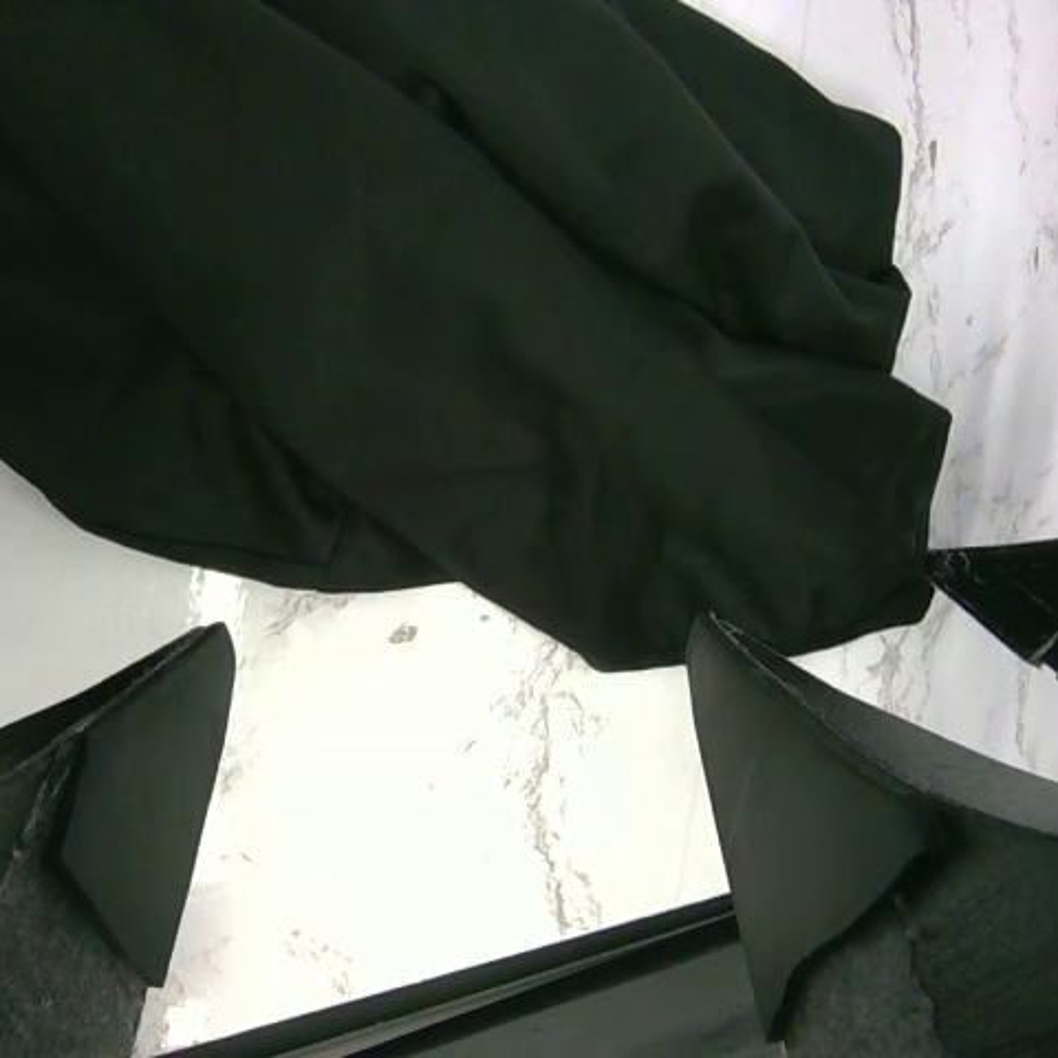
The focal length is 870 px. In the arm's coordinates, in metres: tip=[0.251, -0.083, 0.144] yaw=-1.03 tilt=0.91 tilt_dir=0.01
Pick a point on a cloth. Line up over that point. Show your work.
Cloth: pixel (413, 331)
Where the gripper would land: (224, 548)
Offset right in the picture ≈ 0.056 m
Offset up in the picture ≈ 0.064 m
Picture right, in the arm's axes = (cos(yaw), sin(yaw)) = (cos(-1.03), sin(-1.03)) = (0.515, -0.857)
Picture up, in the arm's axes = (-sin(yaw), cos(yaw)) = (0.857, 0.515)
Move = offset right × picture right + offset up × picture up = 0.056 × (0.515, -0.857) + 0.064 × (0.857, 0.515) = (0.084, -0.015) m
Goal = tip + move = (0.251, -0.083) + (0.084, -0.015) = (0.335, -0.098) m
Length of the move = √(0.084² + (-0.015)²) = 0.085 m
Already lined up (within 0.02 m)? 0.085 ≥ 0.02, so no
